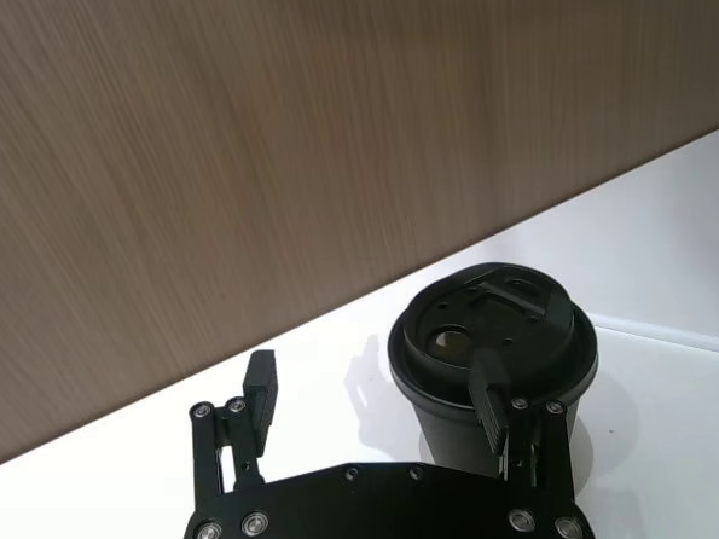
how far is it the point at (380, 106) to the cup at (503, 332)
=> About 24.1 centimeters
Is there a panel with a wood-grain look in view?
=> Yes, a brown panel with a wood-grain look fills the upper part of the view.
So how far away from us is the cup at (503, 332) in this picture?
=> About 19.1 centimeters
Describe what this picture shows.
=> A black two-fingered gripper is open in front of a black lidded cup on a white surface, with a brown wood-grain panel behind.
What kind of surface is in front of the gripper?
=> A plain white surface
